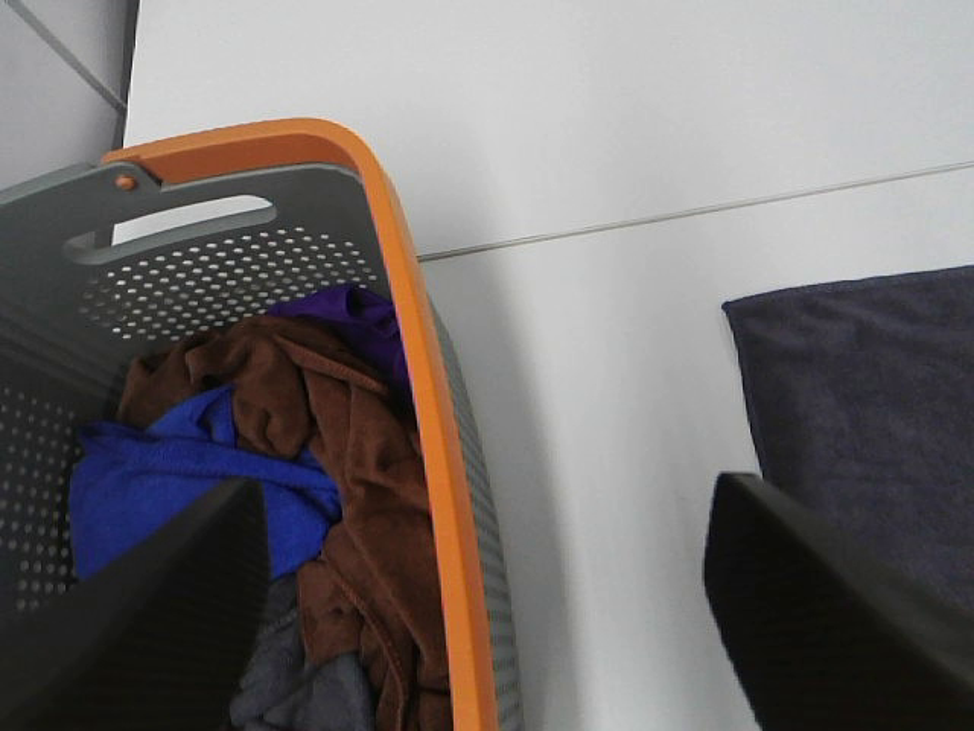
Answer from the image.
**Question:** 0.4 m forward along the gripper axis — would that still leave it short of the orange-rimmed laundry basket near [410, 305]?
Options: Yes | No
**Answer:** No

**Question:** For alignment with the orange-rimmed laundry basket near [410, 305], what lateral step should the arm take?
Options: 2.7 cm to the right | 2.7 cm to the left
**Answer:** 2.7 cm to the left

